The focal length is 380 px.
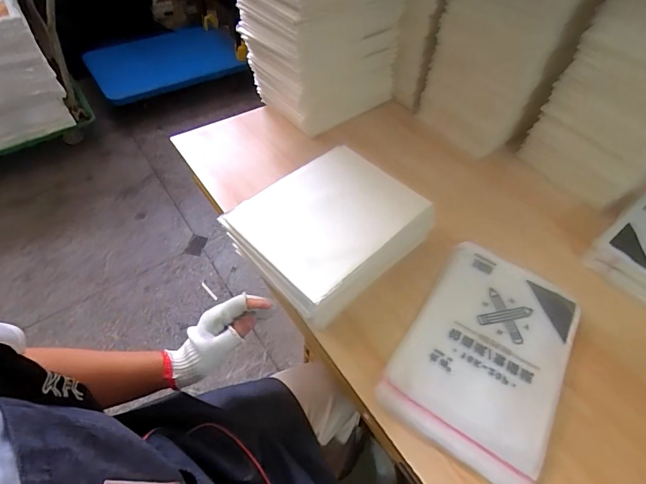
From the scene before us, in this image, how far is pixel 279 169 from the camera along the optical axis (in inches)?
28.31

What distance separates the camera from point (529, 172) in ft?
2.546

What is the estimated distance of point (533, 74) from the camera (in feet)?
2.199

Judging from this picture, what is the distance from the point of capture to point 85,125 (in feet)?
5.585

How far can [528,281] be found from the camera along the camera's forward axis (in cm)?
62.4

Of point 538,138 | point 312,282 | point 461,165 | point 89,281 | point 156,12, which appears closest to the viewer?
point 312,282

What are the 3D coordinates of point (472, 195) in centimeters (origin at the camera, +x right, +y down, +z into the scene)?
(33.4, -10.6, 83.0)

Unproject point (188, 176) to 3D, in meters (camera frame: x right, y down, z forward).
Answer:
(-0.583, -0.287, 1.631)

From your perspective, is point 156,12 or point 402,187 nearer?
point 402,187

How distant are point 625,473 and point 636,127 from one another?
49.8 cm

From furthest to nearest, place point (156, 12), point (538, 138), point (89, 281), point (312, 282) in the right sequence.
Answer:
point (156, 12)
point (89, 281)
point (538, 138)
point (312, 282)

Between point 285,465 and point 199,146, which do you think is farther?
point 199,146

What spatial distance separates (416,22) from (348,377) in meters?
0.670

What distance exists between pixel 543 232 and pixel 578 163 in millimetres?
146

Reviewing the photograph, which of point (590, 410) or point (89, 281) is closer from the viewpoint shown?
point (590, 410)

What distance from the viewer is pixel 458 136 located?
2.710 ft

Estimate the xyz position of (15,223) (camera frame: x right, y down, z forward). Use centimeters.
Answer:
(-116.9, -7.0, 144.4)

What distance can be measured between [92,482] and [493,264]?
1.957 ft

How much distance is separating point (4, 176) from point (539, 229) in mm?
1840

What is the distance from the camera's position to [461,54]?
70.9 cm

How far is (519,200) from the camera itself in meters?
0.789

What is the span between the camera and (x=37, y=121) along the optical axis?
1.483 meters

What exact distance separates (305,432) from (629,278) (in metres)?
0.553
